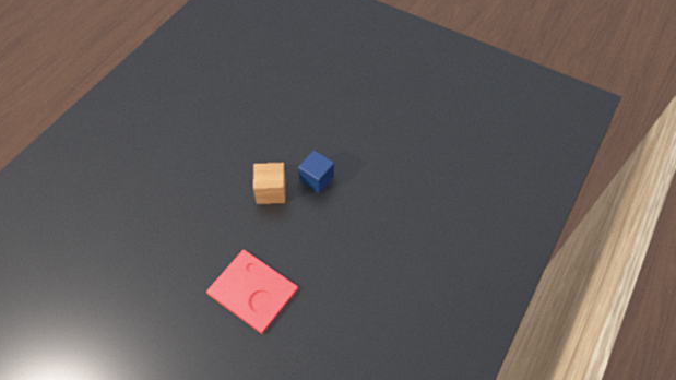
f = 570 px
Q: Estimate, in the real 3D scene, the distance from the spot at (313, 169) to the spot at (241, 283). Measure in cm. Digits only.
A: 25.1
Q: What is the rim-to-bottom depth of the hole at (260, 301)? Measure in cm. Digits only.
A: 0.6
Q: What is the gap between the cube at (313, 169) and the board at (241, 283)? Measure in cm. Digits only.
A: 18.2
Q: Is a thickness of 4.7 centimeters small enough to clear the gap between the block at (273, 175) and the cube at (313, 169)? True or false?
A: False
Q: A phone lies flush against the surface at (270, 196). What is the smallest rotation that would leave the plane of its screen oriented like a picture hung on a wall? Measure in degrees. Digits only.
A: 0
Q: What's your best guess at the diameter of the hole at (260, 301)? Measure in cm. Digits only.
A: 4.1
